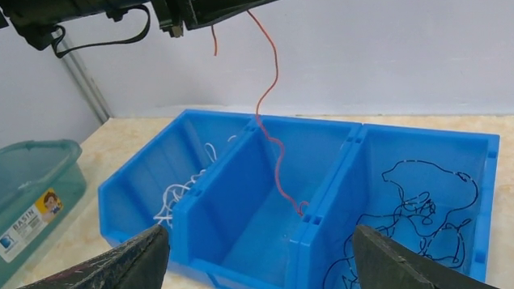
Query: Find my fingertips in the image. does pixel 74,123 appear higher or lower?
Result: higher
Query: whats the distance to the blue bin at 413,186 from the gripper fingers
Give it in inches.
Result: roughly 14.1 inches
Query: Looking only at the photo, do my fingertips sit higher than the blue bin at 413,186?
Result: no
